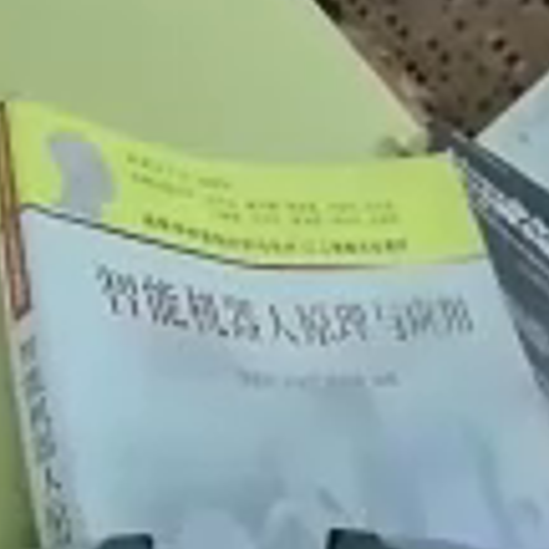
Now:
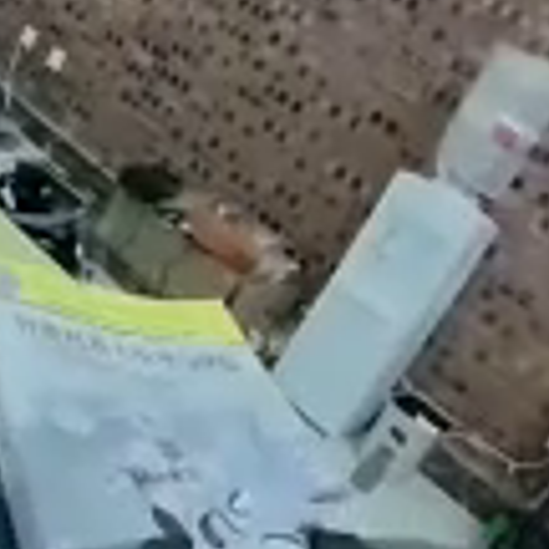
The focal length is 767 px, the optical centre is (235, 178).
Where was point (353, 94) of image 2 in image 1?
out of view
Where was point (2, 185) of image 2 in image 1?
out of view
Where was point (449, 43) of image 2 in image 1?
out of view
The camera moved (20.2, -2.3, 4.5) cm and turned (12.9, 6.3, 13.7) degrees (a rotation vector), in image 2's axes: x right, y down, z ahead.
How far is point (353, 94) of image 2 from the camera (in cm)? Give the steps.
Match in image 1: out of view, so can't triangulate
Depth ≈ 280.9 cm
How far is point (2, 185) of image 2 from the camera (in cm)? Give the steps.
Match in image 1: out of view, so can't triangulate
Depth ≈ 243.8 cm
